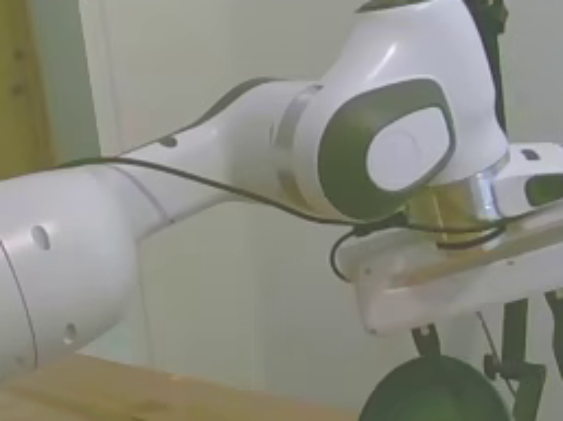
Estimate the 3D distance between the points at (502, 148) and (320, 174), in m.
0.156
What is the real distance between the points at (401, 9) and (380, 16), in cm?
1.5
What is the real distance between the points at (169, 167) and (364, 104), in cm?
14.6
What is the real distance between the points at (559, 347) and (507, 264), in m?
0.093
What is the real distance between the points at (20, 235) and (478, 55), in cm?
34.2
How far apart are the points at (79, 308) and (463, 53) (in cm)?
31.5
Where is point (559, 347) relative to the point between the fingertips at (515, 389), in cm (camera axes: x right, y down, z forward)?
2.1, -3.9, -3.5
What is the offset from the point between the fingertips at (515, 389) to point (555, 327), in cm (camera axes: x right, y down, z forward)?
1.4, -5.5, -4.2
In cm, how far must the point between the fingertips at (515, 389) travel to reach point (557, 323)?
7.5
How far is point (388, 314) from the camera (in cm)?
68.9
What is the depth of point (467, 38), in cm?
58.0
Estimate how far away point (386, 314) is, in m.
0.689
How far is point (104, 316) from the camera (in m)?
0.487
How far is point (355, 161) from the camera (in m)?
0.543
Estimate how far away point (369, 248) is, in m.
0.676
